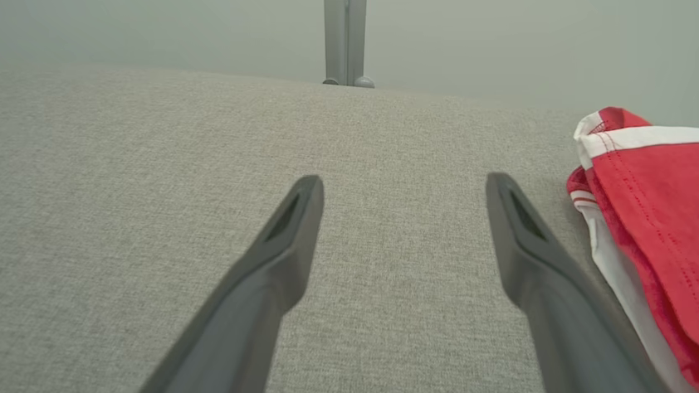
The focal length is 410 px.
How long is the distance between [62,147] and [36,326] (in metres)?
0.165

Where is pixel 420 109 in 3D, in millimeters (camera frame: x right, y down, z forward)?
(72, -89, 411)

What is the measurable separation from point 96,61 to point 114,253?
29.79 inches

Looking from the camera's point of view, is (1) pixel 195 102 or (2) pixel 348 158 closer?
(2) pixel 348 158

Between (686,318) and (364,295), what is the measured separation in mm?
148

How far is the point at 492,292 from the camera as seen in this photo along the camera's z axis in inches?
9.06

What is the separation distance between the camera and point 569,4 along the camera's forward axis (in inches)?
25.18

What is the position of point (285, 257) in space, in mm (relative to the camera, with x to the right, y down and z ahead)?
(-13, 12, 85)

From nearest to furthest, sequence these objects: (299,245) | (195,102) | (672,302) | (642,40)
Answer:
(299,245)
(672,302)
(195,102)
(642,40)

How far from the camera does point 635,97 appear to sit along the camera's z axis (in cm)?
71.6

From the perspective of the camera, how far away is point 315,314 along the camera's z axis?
22.0 cm

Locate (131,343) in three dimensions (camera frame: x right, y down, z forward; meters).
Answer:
(-0.103, 0.069, 0.209)

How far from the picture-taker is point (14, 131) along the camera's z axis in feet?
1.139

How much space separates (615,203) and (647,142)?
0.052m

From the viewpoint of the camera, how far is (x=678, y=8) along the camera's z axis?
0.609 meters

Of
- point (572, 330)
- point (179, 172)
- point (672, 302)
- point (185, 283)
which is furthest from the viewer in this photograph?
point (179, 172)

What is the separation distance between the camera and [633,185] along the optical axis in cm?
21.7

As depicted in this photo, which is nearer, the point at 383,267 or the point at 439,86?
the point at 383,267

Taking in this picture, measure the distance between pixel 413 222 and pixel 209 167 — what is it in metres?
0.152

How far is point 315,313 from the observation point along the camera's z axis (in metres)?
0.220

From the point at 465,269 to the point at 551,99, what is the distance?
0.641 metres

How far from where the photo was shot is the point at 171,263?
0.242 m

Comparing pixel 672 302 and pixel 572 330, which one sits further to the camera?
pixel 672 302
